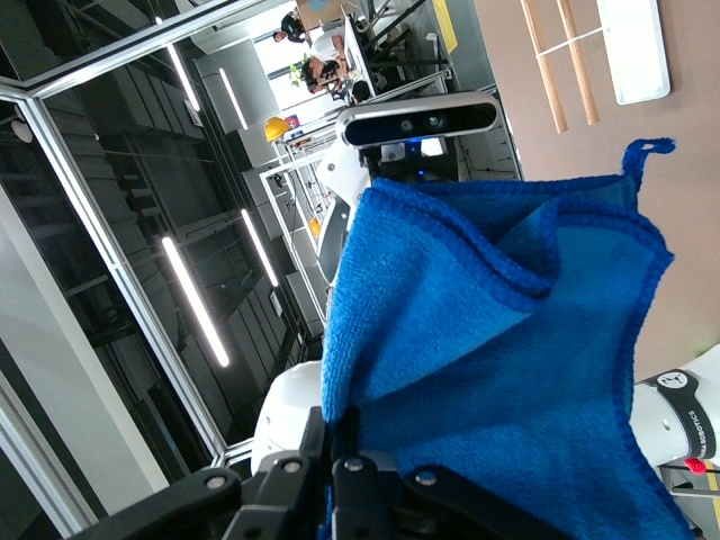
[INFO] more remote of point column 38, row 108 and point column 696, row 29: Point column 38, row 108
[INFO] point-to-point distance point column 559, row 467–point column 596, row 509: 1.6 centimeters
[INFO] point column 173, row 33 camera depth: 118.4 centimeters
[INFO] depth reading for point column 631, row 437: 15.1 centimeters
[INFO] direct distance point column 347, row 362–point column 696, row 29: 67.1 centimeters
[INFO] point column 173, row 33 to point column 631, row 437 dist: 139.7 centimeters
